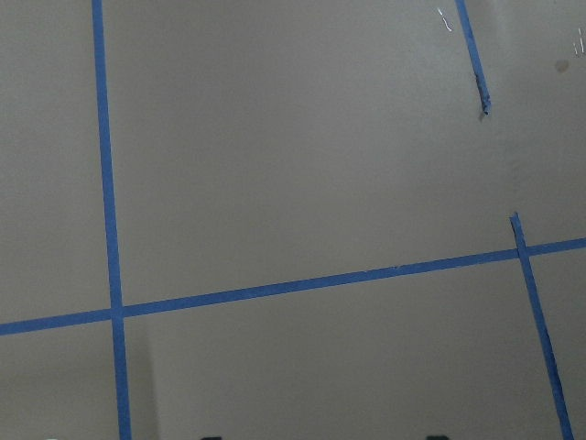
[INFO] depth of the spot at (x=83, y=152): 0.412m
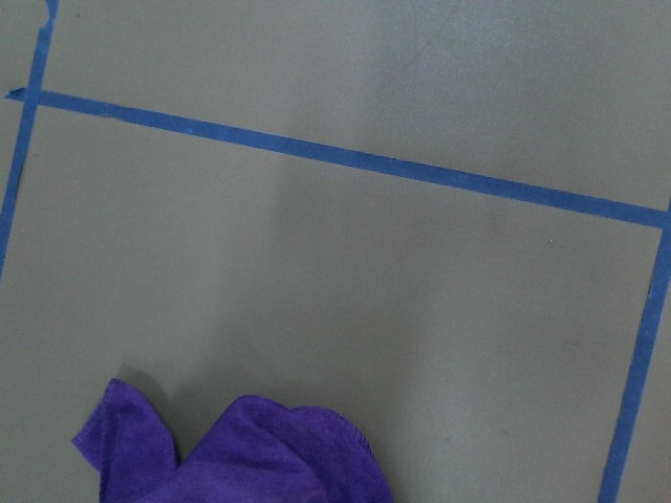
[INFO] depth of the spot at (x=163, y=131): 0.307m
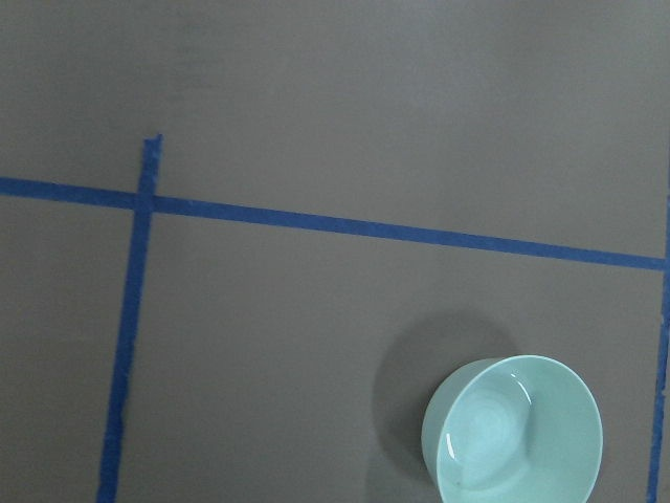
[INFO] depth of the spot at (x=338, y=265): 0.312m
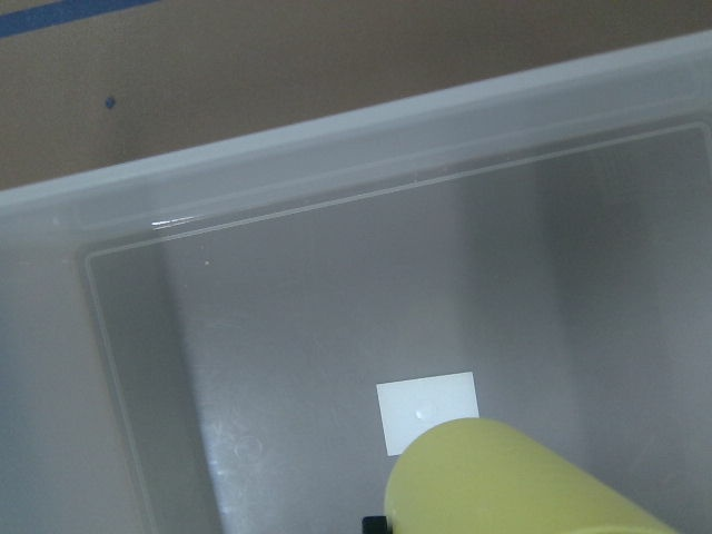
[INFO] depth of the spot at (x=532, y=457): 0.131m
